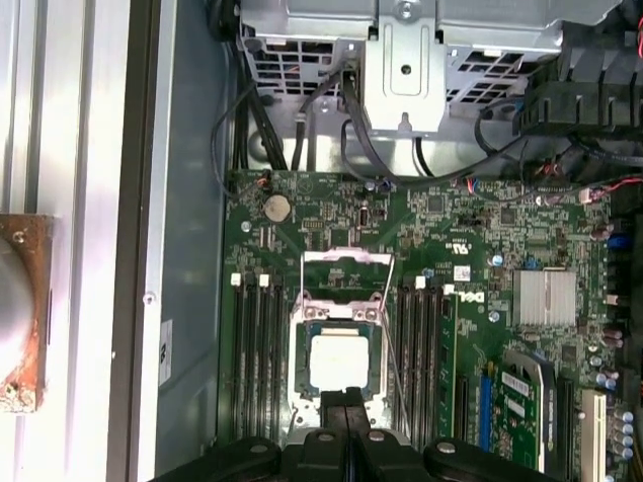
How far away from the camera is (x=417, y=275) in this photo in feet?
1.019

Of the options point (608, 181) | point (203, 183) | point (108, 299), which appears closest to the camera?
point (203, 183)

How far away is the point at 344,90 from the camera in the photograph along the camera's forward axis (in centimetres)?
25.0

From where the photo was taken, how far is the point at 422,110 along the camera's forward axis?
235 mm

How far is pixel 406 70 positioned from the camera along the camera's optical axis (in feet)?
0.776

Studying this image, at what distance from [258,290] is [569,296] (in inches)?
9.34

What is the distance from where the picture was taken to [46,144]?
331 millimetres

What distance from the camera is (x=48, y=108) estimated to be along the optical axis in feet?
1.091

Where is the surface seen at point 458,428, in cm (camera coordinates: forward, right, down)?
(30.3, 10.4, 14.3)

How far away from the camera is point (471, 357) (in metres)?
0.310

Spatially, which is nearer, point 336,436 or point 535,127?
point 336,436

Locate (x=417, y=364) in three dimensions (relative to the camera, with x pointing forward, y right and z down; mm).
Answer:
(305, 73, 94)

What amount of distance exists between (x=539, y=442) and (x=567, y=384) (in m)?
0.084

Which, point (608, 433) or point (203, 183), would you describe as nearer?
point (203, 183)

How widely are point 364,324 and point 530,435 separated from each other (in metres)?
0.127

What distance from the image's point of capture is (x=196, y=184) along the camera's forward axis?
0.766 feet

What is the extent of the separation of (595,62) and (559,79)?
0.023 metres

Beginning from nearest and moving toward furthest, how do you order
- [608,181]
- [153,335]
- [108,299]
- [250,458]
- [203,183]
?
[250,458], [153,335], [203,183], [608,181], [108,299]

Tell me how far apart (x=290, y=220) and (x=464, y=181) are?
0.444ft

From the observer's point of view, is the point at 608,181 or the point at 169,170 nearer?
the point at 169,170

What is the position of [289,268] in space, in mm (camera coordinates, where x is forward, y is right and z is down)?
(309, -25, 21)

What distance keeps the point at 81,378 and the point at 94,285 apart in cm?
7.6

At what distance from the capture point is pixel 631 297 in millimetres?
295
